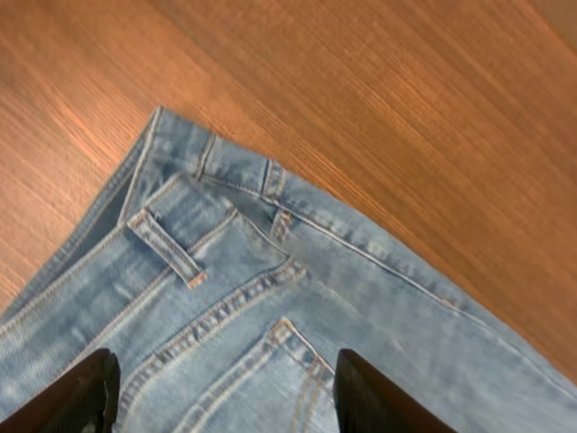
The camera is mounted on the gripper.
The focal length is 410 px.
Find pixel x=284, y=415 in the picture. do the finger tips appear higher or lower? In the picture, the finger tips appear higher than pixel x=284, y=415.
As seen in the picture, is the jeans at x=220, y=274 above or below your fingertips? In the picture, the jeans at x=220, y=274 is above the fingertips.
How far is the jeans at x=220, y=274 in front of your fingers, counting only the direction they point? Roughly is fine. 0.16 m or so.
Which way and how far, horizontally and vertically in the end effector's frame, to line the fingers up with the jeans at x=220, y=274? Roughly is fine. Shift 0.01 m left and 0.07 m down.
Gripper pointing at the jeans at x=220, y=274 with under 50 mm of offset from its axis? no
